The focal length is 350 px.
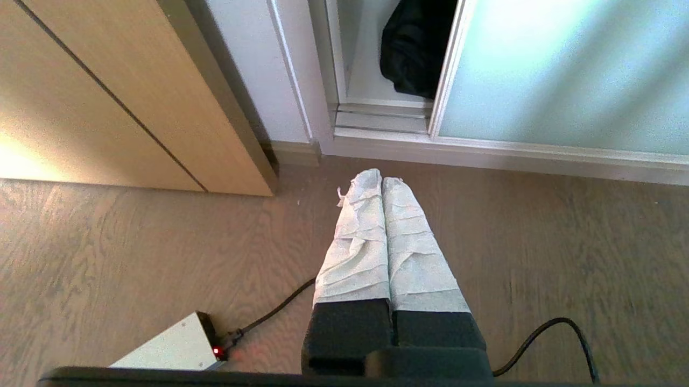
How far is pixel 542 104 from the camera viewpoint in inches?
24.26

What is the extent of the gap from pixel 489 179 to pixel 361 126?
31.2 cm

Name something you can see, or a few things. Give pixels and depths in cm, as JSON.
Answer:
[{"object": "floor", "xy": [135, 258], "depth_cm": 76.3}, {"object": "black bag", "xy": [414, 48], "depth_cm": 72.9}]

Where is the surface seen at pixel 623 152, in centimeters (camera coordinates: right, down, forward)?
(57.3, -9.2, 71.5)

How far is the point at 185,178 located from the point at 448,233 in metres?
0.562

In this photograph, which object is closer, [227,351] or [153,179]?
[227,351]

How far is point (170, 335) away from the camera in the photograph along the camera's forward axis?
25.35 inches

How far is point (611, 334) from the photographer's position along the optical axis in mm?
644

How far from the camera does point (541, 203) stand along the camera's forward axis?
2.486ft

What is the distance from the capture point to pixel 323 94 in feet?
2.089

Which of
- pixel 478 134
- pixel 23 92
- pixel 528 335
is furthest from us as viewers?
pixel 478 134

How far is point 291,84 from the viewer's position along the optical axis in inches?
23.55

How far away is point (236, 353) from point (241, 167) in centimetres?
35.8

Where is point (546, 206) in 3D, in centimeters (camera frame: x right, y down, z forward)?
(43.5, 2.0, 75.5)

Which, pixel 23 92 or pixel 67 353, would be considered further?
pixel 67 353

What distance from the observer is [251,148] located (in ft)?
2.020

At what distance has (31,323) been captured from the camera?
0.723 meters

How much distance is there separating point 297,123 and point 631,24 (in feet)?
1.773
